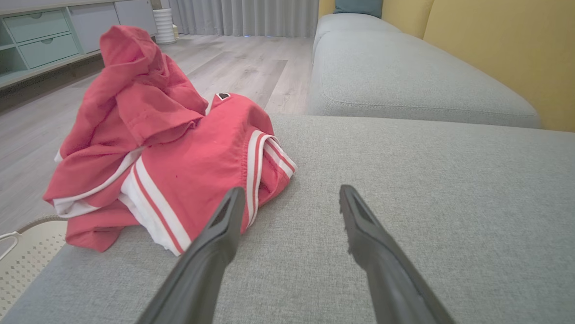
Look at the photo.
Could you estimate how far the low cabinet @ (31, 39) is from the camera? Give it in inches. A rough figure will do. 57
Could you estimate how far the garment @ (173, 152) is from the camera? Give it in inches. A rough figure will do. 8
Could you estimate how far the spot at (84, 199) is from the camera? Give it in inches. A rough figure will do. 8
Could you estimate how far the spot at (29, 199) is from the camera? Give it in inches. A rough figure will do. 30
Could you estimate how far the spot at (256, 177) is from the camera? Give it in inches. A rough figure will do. 8
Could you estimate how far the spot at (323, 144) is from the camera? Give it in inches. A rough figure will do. 13
